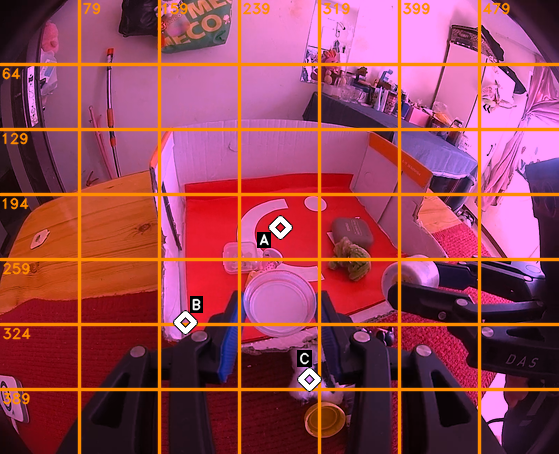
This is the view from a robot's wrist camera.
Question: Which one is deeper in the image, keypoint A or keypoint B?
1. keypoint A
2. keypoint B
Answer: 1. keypoint A

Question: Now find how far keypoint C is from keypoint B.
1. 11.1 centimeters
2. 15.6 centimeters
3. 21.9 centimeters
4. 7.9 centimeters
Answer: 1. 11.1 centimeters

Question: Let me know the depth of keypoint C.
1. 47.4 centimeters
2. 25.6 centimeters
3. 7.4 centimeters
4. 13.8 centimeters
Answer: 4. 13.8 centimeters

